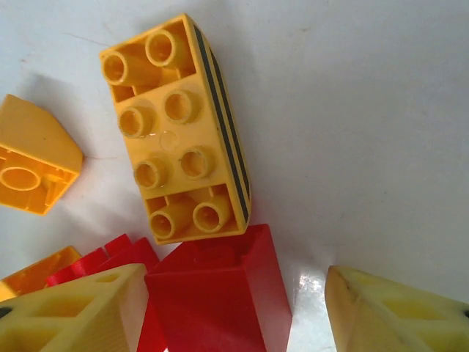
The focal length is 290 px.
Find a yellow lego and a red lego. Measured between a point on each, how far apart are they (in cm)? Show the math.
Yellow lego: at (162, 75), depth ~ 8.8 cm
Red lego: at (217, 290), depth ~ 7.6 cm
Offset across the image ~ 6.4 cm
Depth offset = 8.8 - 7.6 = 1.2 cm
Straight-line distance = sqrt(offset across the image**2 + depth offset**2) = sqrt(6.4**2 + 1.2**2) = 6.5 cm
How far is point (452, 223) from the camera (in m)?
0.083
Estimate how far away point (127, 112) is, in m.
0.085
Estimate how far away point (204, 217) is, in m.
0.086
